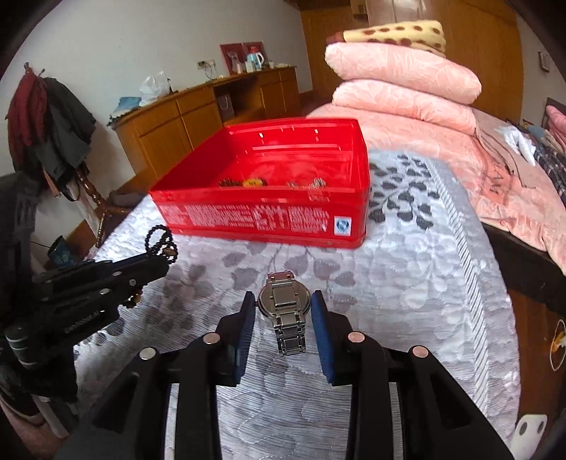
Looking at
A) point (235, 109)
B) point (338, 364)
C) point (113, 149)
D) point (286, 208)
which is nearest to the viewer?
point (338, 364)

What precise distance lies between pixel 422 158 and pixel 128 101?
6.416 feet

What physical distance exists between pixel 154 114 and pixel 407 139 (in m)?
1.55

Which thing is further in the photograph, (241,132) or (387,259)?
(241,132)

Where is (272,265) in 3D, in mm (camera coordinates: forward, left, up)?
(209, 10, -24)

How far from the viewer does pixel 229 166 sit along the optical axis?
38.3 cm

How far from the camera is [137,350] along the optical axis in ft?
0.51

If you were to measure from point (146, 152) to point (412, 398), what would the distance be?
1705mm

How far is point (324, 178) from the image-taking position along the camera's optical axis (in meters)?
0.30

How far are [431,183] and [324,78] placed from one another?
4056 millimetres

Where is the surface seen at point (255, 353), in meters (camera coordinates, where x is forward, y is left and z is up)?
(0.150, 0.021, -0.086)

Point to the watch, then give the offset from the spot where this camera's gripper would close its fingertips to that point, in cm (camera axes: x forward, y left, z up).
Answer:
(284,301), offset (-1.6, 0.0, 0.4)

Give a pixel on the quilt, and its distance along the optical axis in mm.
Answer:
[406, 283], 169 mm

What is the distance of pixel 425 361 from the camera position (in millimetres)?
54

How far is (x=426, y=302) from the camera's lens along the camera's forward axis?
15.1 centimetres

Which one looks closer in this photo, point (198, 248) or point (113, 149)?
point (198, 248)

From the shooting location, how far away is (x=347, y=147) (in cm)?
34.4

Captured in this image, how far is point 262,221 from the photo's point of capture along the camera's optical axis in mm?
208

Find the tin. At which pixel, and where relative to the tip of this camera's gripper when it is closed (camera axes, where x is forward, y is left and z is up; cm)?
(269, 216), offset (7.2, 1.4, 5.9)

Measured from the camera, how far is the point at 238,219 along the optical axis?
21.3 cm
